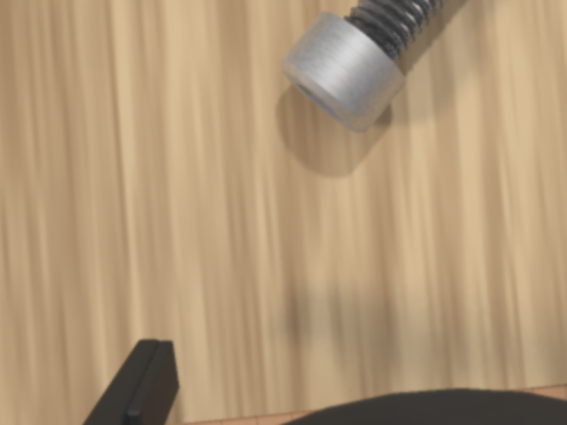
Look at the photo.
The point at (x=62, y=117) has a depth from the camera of 6.1 in.
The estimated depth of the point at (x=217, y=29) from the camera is 5.9 in.
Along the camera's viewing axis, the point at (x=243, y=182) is 5.9 in out.
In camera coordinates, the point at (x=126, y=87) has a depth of 6.0 in.
